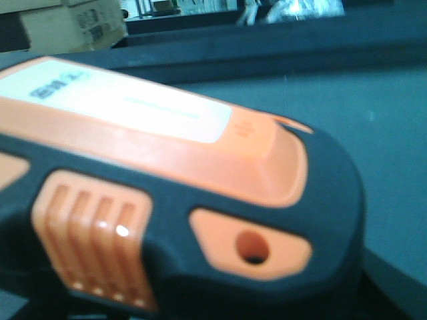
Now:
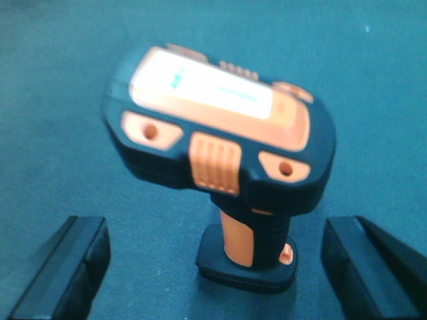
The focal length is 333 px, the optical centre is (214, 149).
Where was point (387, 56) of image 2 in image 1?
[399, 145]
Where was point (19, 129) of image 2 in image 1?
out of view
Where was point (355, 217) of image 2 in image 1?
on the gripper
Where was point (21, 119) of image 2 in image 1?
out of view
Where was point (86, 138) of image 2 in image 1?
hidden
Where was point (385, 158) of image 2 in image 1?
out of view
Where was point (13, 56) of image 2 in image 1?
out of view
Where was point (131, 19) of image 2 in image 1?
hidden
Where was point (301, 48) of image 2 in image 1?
hidden
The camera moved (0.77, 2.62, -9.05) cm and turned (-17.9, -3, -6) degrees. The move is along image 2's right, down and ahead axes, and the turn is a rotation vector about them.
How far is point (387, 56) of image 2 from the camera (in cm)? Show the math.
In image 1: (399, 145)
Lens distortion: small
Corrected for the turn = (399, 145) rotated by (17.9, 3, 6) degrees = (437, 58)
Shift in x = 437 - 387 = 50 px
Pixels from centre = 437 - 214 = 223 px
Depth = (focal length * move right - pixels from centre * move ahead) / shift = (333 * 0.77 - 223 * (-9.05)) / 50 = (256.41 - (-2018.15)) / 50 = 2274.56 / 50 = 45.5 cm
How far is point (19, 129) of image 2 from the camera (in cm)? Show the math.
In image 1: out of view, so can't triangulate
Depth ≈ 40.5 cm
